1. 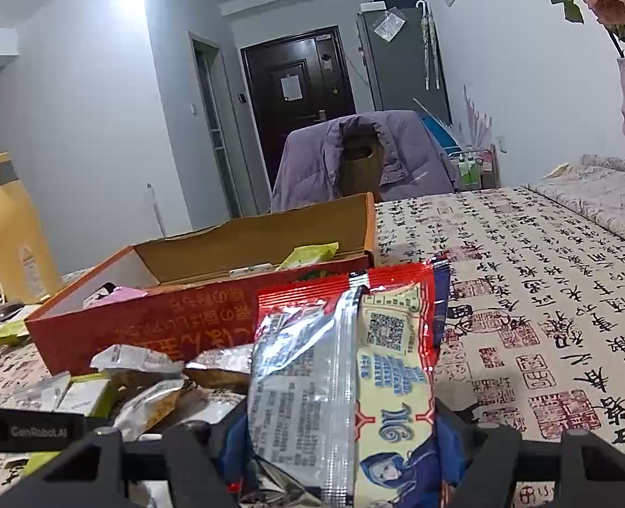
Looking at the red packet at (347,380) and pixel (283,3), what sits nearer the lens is the red packet at (347,380).
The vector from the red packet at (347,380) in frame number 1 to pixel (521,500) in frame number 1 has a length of 3.6 inches.
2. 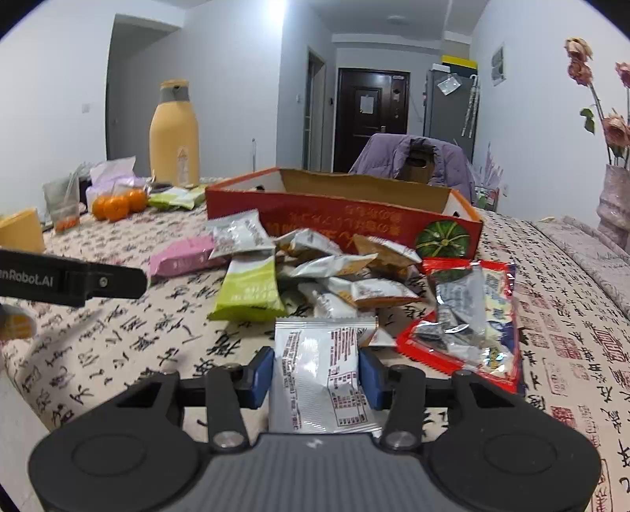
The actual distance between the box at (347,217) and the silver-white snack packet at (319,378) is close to 8.3 inches.
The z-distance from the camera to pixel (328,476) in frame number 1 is 4.1 inches.
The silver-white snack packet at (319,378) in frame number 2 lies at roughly 5.0 inches from the camera.
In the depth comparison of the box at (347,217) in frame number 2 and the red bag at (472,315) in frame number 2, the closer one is the red bag.
